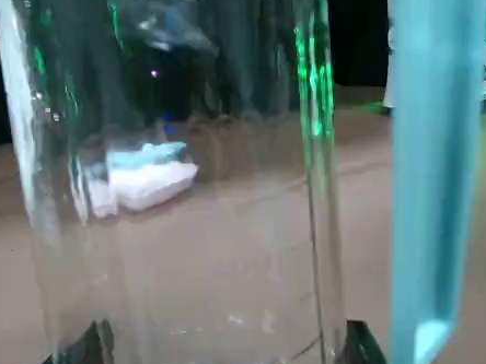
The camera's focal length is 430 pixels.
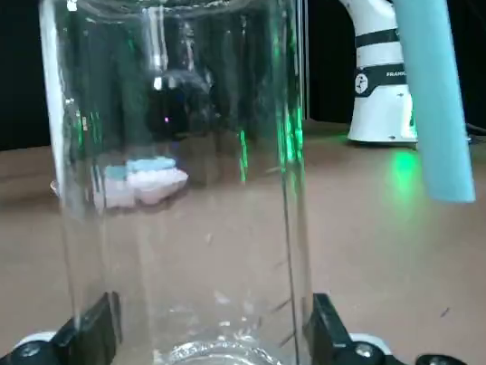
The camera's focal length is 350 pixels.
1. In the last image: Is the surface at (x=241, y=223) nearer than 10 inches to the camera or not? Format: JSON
{"answer": true}
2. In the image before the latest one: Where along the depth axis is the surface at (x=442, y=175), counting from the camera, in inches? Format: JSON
{"answer_in": 4}
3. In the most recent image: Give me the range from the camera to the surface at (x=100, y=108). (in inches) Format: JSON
{"answer_in": 4}
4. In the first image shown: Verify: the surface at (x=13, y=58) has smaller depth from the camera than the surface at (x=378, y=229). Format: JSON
{"answer": true}
